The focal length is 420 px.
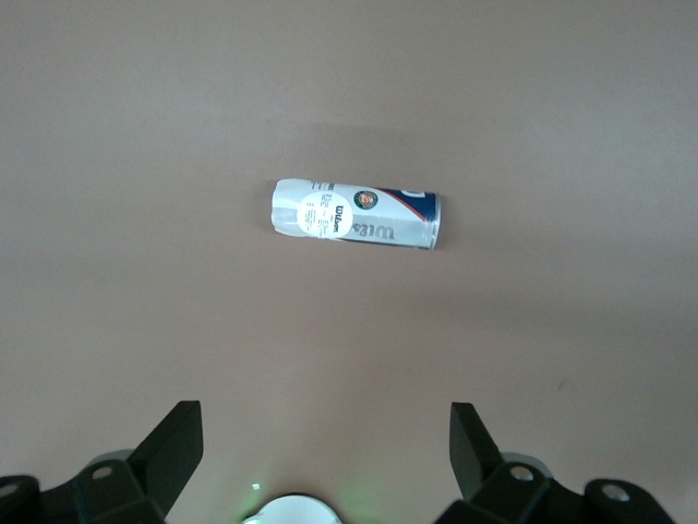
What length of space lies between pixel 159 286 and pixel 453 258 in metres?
0.430

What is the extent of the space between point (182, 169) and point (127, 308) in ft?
0.745

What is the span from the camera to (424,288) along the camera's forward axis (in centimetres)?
61.2

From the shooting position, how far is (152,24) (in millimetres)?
542

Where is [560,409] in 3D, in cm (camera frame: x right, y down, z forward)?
(32.1, 22.1, 64.9)

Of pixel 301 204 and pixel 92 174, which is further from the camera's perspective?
pixel 92 174

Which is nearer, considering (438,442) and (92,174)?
(92,174)

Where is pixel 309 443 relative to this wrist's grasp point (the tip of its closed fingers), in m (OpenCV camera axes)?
(-0.059, 0.221, 0.510)

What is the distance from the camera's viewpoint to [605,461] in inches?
26.23

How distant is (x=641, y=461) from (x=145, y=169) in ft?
2.859

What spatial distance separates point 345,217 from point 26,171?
464 mm

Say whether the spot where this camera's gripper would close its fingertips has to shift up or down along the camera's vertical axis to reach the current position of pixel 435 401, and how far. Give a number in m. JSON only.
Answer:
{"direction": "down", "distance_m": 0.145}

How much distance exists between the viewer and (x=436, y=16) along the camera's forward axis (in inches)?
20.92

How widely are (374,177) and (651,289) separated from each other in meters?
0.432

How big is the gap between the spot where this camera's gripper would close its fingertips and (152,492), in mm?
66

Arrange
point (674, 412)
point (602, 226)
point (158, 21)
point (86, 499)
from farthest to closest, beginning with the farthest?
point (674, 412) > point (602, 226) > point (158, 21) > point (86, 499)

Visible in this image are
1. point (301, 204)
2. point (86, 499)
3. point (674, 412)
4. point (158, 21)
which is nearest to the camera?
point (86, 499)

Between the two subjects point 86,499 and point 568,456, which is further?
point 568,456

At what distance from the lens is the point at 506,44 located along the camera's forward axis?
536 millimetres

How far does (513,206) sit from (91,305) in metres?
0.633

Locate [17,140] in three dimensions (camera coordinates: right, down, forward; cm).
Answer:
(-46.3, -17.5, 58.0)

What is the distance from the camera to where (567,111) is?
1.813ft

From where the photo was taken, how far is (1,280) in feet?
2.053

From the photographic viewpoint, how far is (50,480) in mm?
702

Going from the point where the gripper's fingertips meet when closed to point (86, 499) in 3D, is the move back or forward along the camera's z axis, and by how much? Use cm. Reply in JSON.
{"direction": "back", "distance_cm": 7.0}

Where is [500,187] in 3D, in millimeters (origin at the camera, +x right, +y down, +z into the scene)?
(202, -109, 577)

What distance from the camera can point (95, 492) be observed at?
9.7cm
